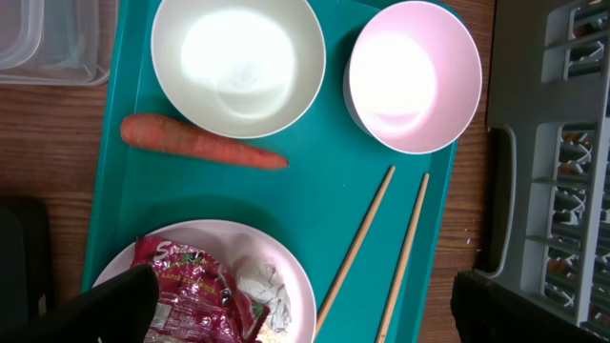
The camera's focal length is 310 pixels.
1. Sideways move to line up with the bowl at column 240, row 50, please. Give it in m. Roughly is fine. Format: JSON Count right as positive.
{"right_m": -0.05}
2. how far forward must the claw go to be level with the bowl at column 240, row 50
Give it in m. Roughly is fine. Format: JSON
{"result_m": 0.20}
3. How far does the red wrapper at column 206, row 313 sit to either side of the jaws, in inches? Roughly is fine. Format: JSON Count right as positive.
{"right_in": -3}
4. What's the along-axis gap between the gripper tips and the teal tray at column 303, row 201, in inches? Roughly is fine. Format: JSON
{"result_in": 7}
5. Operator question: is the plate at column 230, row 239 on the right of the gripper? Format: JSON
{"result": false}
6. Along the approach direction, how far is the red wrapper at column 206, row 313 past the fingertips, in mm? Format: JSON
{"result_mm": 99}
